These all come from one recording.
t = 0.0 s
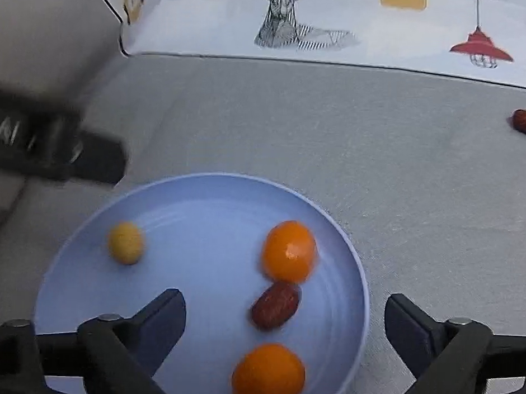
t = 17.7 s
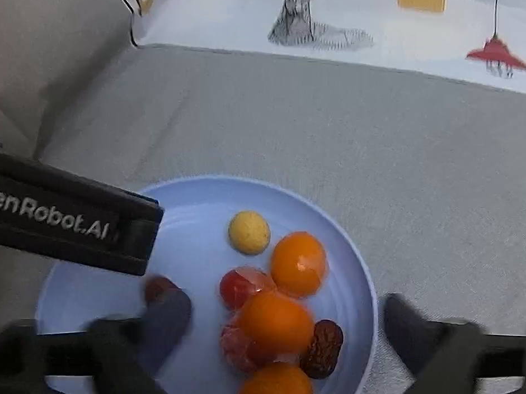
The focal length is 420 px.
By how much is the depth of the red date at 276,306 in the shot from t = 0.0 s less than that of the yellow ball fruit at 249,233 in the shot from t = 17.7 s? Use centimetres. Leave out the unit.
3.7
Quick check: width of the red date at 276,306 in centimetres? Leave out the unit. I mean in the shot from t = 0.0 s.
2.1
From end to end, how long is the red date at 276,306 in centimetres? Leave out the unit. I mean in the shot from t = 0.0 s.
3.4
